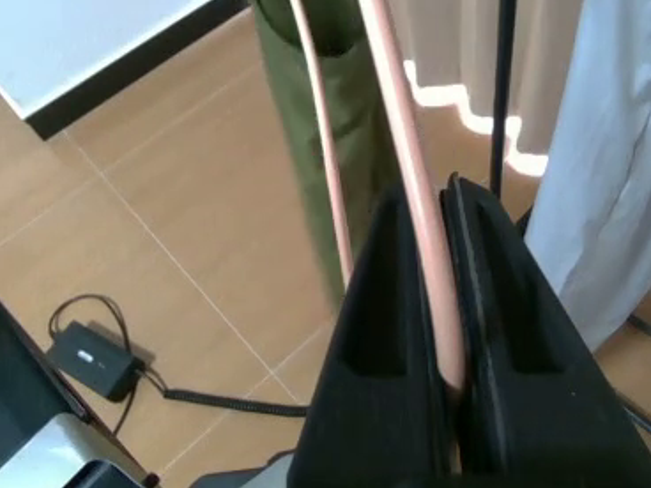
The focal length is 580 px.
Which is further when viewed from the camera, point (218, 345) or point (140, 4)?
point (140, 4)

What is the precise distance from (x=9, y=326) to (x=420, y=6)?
96.8 centimetres

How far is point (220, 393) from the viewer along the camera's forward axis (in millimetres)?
1227

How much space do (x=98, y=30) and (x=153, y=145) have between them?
446 millimetres

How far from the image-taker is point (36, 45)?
169.9cm

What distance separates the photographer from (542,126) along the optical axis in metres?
1.157

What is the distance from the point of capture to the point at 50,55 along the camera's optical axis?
1741 mm

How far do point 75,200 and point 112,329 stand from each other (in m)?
0.426

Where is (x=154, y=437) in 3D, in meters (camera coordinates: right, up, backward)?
(-0.333, -0.385, -1.216)

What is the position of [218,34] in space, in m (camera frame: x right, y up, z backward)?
(-0.317, 0.637, -1.777)

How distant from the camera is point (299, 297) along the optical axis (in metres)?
1.283

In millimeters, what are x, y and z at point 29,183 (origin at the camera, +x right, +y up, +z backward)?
(-809, 171, -1697)

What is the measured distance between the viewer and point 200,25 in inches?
71.81

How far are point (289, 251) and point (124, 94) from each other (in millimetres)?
799

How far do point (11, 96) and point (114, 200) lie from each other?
0.491 meters

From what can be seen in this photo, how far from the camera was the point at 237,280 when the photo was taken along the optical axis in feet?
4.434

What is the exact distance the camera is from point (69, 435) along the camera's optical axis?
0.429 m

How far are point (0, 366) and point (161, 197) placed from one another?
1.092m

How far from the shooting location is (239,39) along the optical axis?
1.736 meters

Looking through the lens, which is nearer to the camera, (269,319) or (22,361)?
(22,361)

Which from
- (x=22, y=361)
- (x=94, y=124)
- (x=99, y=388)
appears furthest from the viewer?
(x=94, y=124)

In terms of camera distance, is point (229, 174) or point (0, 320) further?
point (229, 174)

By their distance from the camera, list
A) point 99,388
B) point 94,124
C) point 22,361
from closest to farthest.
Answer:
point 22,361, point 99,388, point 94,124
